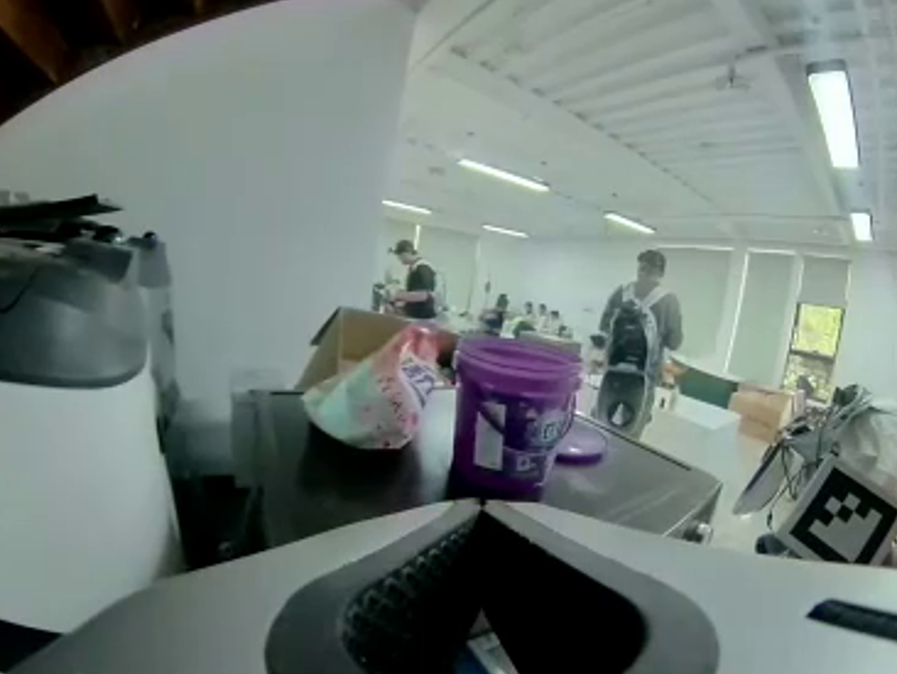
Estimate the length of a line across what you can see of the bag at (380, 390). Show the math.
Actual span ≈ 12.7 cm
Edge pixels: (362, 361), (410, 438)
Span in pixels = √((410 - 362)² + (438 - 361)²) = 91 px
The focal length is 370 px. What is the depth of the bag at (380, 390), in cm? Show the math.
Depth = focal length × actual span / span in pixels = 370 × 12.7 / 91 = 51.6 cm
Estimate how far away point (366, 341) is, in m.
1.22
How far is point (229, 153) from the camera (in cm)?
116.1
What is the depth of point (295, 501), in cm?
33.9
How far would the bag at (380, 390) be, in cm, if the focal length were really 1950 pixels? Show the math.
Depth = focal length × actual span / span in pixels = 1950 × 12.7 / 91 = 272.1 cm
